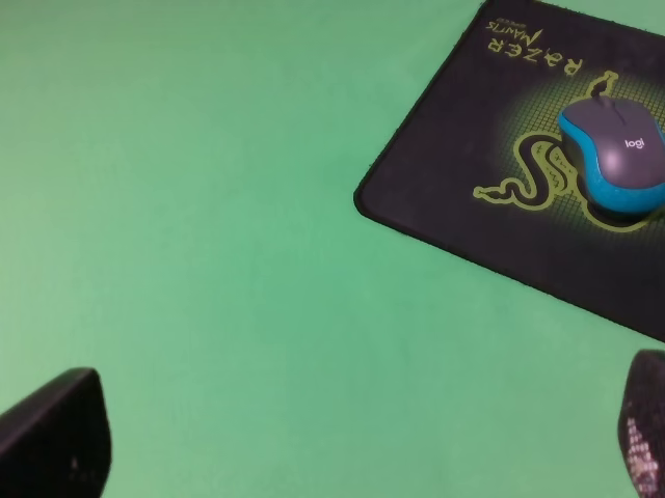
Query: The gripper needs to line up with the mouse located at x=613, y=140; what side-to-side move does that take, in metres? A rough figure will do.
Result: right 0.17
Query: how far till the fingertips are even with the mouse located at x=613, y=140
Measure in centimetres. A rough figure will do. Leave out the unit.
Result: 29
